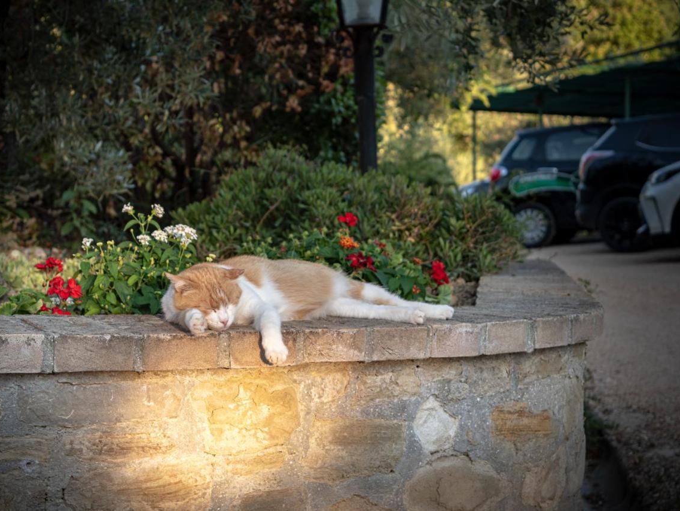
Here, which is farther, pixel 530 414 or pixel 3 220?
pixel 3 220

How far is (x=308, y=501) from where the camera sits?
3.56 metres

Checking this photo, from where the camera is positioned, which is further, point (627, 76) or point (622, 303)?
point (627, 76)

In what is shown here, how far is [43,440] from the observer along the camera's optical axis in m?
3.35

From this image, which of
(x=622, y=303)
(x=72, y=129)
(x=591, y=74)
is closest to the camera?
(x=72, y=129)

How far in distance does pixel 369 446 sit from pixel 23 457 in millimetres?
1334

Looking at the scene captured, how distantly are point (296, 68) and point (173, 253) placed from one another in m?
5.10

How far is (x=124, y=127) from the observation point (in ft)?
25.8

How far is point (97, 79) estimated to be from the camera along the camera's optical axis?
7549mm

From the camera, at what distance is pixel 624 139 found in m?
13.1

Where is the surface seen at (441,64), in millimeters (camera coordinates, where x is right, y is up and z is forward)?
(1501, 2817, 13116)

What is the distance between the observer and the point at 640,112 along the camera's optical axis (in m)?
23.5

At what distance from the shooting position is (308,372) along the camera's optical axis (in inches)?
138

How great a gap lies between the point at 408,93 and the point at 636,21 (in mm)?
16351

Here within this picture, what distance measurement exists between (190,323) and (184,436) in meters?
0.47

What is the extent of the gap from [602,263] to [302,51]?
18.5 feet

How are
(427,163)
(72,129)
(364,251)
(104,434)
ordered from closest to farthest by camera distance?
(104,434) → (364,251) → (72,129) → (427,163)

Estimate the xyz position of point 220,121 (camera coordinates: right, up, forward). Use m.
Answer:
(-1.26, 1.41, 9.40)

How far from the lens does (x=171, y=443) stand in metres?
3.43

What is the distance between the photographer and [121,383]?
3.38 m

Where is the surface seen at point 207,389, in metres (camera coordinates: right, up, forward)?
(-0.51, -0.52, 3.44)

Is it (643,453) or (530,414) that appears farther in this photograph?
(643,453)

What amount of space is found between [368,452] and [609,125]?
40.4 feet
